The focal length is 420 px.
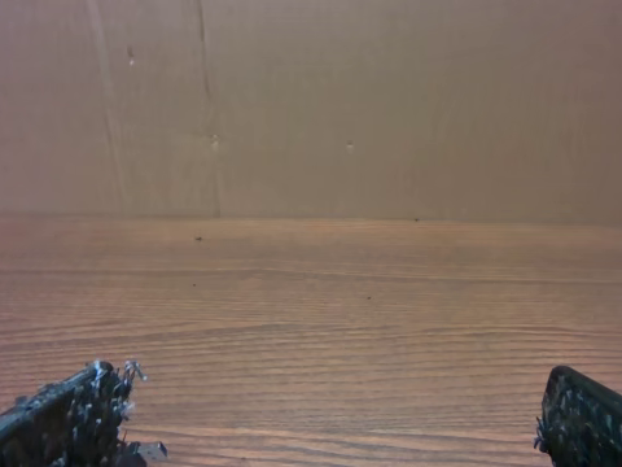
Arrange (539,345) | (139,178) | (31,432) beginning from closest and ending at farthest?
(31,432)
(539,345)
(139,178)

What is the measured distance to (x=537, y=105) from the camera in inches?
21.42

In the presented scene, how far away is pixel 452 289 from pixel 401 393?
0.16 metres

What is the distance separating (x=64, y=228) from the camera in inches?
24.44

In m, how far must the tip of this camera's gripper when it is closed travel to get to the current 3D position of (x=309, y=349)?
0.29

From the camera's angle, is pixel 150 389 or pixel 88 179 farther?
pixel 88 179

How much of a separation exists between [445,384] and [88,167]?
1.873 feet

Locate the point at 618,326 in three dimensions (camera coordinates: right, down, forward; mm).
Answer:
(299, 90, 385)

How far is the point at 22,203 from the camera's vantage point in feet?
2.19

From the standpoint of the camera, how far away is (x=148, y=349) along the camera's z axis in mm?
383

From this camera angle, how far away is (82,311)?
0.44m

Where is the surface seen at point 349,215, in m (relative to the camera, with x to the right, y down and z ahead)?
(0.059, -0.026, 0.632)

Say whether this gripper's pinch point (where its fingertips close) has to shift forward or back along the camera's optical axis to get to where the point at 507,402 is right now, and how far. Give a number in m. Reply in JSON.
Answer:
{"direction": "forward", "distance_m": 0.217}

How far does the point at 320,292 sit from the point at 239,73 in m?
0.31

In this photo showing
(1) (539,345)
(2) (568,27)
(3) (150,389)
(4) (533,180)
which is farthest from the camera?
(4) (533,180)

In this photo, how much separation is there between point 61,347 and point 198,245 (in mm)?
207

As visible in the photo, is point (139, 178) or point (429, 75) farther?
point (139, 178)

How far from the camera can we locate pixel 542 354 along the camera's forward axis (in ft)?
1.17

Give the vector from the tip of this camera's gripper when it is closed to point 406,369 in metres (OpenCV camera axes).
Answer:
(0.074, 0.080, 0.255)

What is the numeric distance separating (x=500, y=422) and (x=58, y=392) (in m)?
0.31

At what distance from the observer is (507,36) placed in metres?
0.51

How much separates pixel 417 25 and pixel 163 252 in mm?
431

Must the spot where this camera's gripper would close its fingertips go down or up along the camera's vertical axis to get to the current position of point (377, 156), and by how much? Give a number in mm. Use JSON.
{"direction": "up", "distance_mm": 144}

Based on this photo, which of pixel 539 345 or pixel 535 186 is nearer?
pixel 539 345

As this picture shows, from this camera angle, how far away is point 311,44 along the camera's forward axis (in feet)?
1.77

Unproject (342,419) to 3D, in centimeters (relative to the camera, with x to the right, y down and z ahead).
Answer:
(2.4, 13.6, 30.7)

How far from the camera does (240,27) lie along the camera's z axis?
1.773ft
